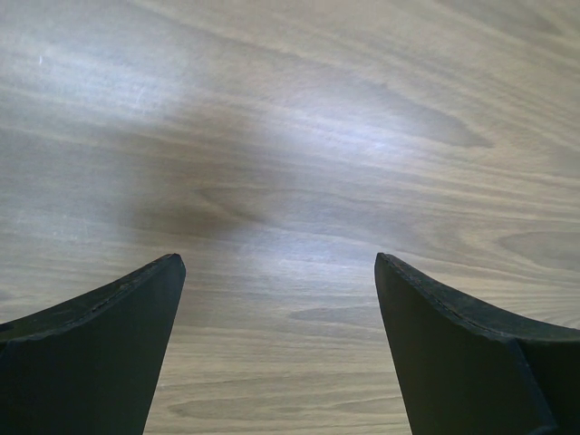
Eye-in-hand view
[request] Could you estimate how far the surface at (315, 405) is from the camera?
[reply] about 249 mm
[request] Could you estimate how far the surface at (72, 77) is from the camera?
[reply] about 159 mm
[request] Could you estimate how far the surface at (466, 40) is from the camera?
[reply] about 212 mm
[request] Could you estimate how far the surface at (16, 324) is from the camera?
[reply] about 78 mm
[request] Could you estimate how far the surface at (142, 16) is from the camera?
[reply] about 161 mm
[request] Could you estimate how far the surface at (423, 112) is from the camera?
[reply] about 216 mm
